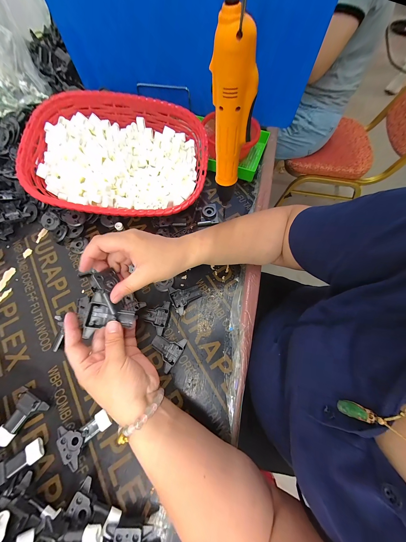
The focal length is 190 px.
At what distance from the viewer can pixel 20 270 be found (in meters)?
0.402

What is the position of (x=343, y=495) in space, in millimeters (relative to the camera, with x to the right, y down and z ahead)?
(117, 186, 159)

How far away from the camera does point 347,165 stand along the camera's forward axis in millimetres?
844

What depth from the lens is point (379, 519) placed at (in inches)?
5.44

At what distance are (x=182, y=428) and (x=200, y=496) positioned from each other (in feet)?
0.200

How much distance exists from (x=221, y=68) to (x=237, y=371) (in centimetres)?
39.2

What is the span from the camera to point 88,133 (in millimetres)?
415

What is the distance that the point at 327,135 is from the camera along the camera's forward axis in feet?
2.682

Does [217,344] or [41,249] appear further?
[41,249]

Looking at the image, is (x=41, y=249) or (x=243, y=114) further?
(x=41, y=249)

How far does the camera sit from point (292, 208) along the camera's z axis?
1.131 ft

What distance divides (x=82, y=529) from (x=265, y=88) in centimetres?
82.6

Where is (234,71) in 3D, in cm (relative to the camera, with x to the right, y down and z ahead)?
(2.9, -18.2, 17.5)

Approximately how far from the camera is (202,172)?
0.387 metres

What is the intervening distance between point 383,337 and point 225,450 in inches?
9.39

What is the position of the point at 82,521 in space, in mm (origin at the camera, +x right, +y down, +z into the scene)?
(-153, 316, 242)

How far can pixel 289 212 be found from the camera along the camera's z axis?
34.0cm

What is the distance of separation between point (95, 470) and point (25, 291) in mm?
335

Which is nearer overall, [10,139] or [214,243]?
[214,243]

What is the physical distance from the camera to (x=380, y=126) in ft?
3.185

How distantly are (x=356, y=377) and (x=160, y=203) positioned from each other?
1.357 feet

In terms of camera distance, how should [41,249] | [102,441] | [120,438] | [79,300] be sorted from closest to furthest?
[120,438] → [102,441] → [79,300] → [41,249]

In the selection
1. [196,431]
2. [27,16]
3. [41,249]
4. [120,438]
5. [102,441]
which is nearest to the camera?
[120,438]
